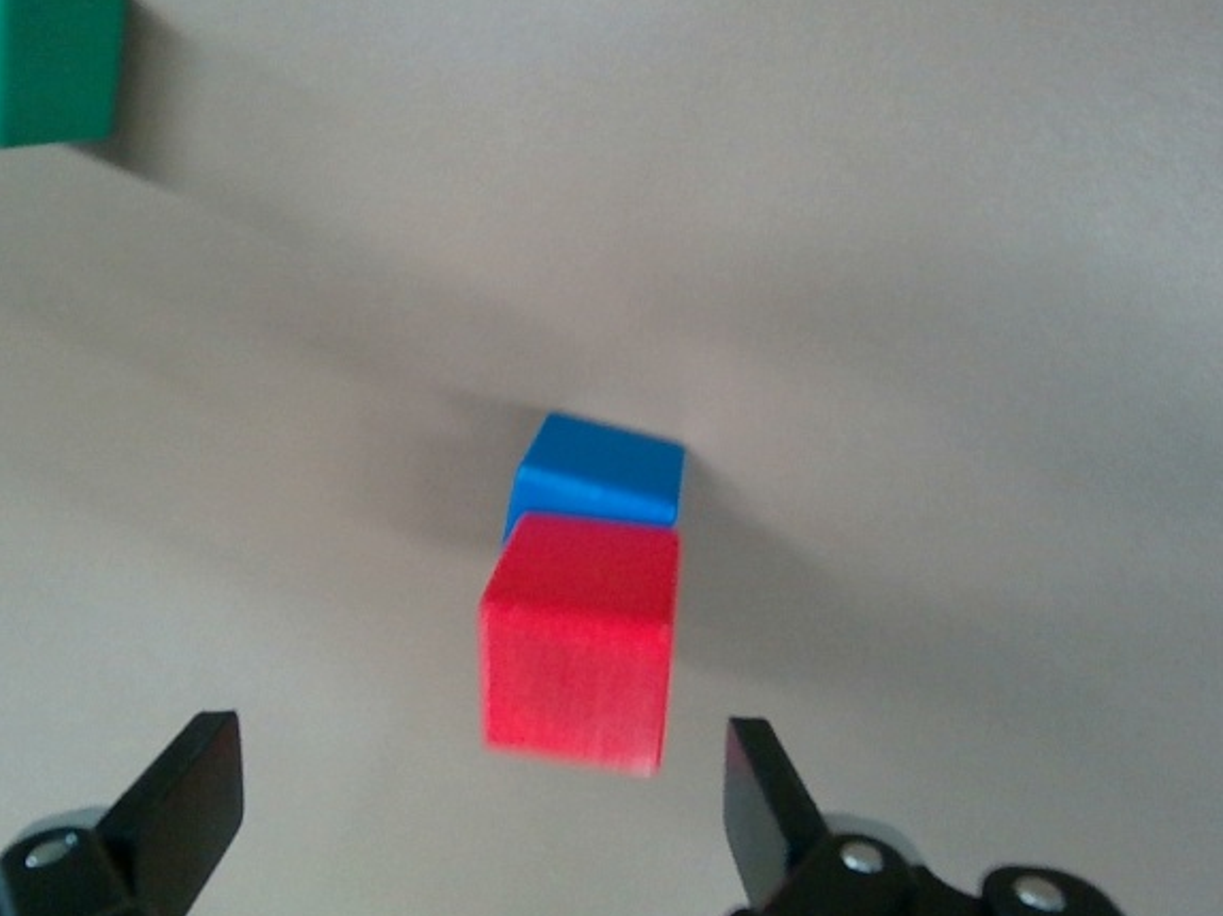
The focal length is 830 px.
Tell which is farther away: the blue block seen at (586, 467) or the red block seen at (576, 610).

The blue block

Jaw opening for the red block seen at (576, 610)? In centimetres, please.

4.6 centimetres

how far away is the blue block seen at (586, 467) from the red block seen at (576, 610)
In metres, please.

0.064 metres

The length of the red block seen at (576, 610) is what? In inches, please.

2.5 inches

